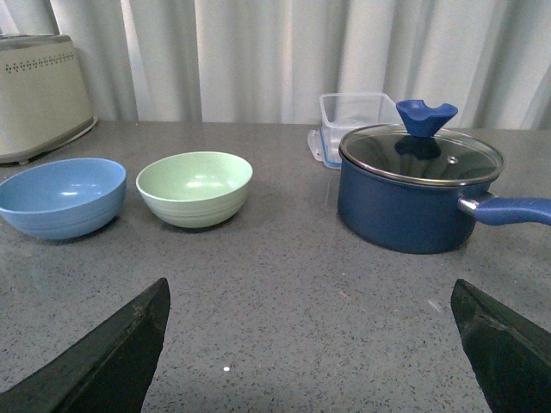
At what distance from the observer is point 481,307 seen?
0.281ft

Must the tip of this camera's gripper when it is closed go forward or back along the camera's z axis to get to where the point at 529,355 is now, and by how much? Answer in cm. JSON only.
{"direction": "back", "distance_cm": 2.8}

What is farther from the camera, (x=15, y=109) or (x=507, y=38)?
(x=507, y=38)

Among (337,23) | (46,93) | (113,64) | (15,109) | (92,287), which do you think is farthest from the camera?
(113,64)

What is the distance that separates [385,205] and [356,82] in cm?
43.7

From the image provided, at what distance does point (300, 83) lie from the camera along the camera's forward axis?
2.300 feet

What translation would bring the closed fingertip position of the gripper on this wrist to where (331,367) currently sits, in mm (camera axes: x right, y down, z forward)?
(32, 89, 142)

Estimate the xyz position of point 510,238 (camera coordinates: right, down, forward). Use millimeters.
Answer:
(262, 31, 378)

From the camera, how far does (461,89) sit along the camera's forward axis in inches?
27.05

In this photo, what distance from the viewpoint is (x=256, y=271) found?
332 millimetres

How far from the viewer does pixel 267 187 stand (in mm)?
486

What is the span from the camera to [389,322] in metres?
0.278

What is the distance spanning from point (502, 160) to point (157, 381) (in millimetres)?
366

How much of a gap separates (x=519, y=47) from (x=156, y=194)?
0.734 metres

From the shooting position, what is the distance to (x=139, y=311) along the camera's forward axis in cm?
8.2

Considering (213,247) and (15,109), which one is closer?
(213,247)

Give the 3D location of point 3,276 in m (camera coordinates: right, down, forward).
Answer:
(-0.263, 0.064, 0.328)

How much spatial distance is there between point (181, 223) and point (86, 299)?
0.376ft

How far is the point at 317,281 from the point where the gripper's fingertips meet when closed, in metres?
0.226

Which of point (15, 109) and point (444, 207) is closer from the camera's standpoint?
point (444, 207)

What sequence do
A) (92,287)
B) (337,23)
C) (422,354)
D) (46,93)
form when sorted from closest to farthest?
(422,354) → (92,287) → (46,93) → (337,23)

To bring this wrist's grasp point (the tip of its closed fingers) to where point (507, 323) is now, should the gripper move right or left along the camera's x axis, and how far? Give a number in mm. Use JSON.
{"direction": "right", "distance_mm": 46}

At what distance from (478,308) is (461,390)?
18.4 centimetres

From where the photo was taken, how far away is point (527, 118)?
711 mm

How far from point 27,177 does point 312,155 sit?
1.336 feet

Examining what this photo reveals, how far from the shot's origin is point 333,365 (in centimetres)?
24.4

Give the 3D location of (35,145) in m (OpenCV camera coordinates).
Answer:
(-0.397, -0.107, 0.561)
